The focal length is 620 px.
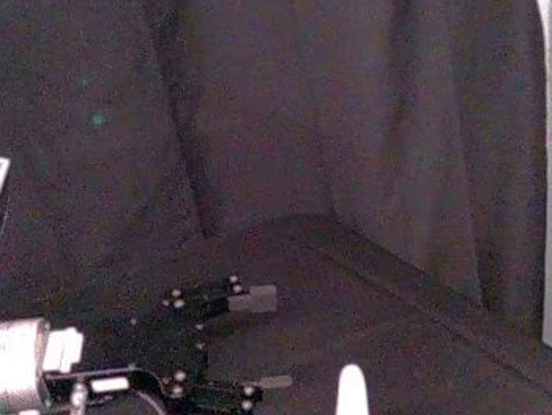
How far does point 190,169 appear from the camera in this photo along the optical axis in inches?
30.05

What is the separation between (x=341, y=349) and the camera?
563 mm

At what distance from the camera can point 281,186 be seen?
804 millimetres

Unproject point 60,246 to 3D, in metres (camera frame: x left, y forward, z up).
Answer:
(0.256, 0.755, -0.048)

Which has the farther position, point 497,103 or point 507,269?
point 507,269

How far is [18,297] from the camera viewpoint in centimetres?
74.7

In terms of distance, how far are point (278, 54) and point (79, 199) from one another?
28.8 centimetres

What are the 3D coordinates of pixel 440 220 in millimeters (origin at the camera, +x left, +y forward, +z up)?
(-224, 832, -17)

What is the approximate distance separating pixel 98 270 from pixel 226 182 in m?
0.190

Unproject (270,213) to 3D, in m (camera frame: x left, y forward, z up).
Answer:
(0.006, 0.813, -0.009)

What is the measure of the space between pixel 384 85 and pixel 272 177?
7.06 inches

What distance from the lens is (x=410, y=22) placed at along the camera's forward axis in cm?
73.9

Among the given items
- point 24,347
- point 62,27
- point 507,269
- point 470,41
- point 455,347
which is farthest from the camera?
point 507,269

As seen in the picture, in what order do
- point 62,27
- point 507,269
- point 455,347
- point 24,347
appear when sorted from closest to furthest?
point 24,347 → point 455,347 → point 62,27 → point 507,269

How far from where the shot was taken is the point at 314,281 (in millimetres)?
674

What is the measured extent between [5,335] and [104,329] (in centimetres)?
5.7

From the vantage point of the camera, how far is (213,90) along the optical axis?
2.409ft

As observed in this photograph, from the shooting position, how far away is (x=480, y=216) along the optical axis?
87.3 cm

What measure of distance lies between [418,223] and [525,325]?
0.291m

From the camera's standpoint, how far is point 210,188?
2.555 feet

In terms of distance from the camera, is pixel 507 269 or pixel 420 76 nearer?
pixel 420 76

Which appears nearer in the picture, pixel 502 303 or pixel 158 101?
pixel 158 101

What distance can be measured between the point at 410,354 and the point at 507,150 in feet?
1.344
